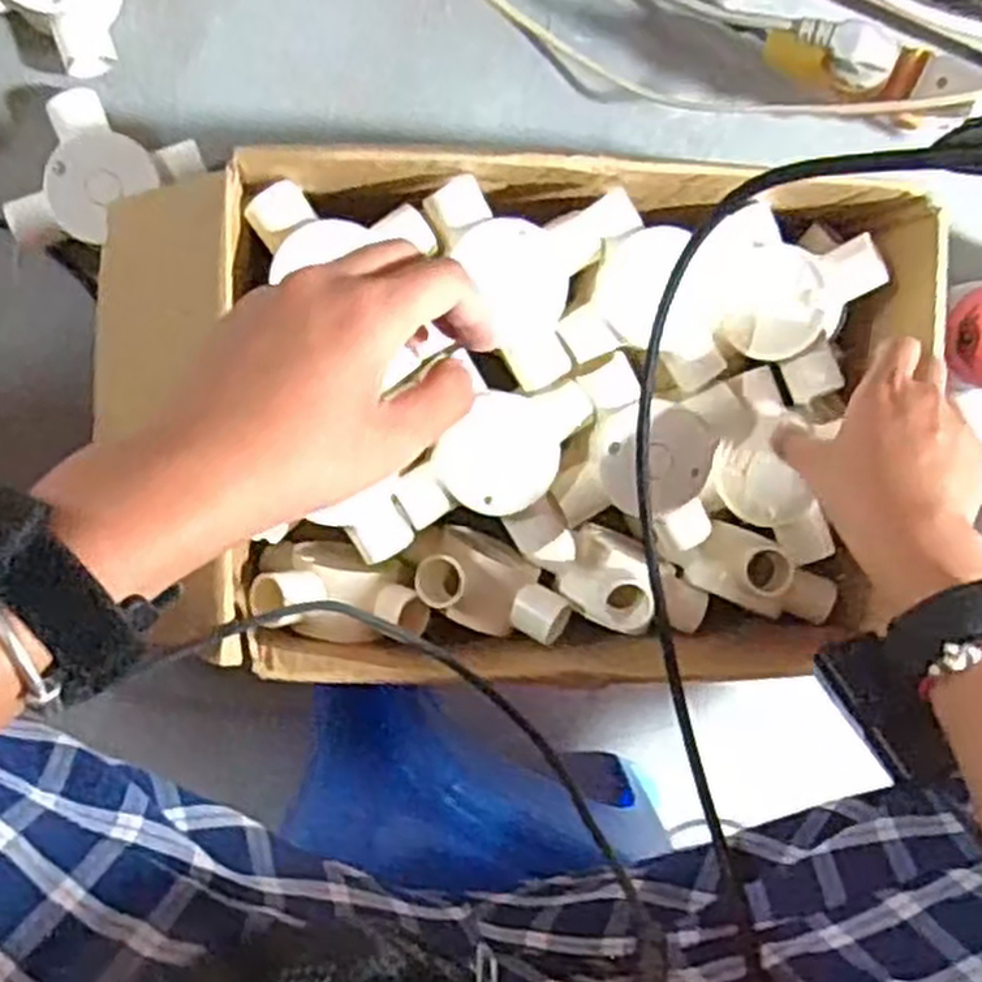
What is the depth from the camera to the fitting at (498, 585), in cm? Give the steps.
Opposite edges: (414, 546), (563, 632)
Actual span parallel to the image plane ≈ 10.3 cm
Span in pixels = sqrt((563 - 414)^2 + (632 - 546)^2) = 172 px
Focal length ≈ 990 px
Depth = focal length * actual span / span in pixels = 990 * 10.3 / 172 = 59.3 cm
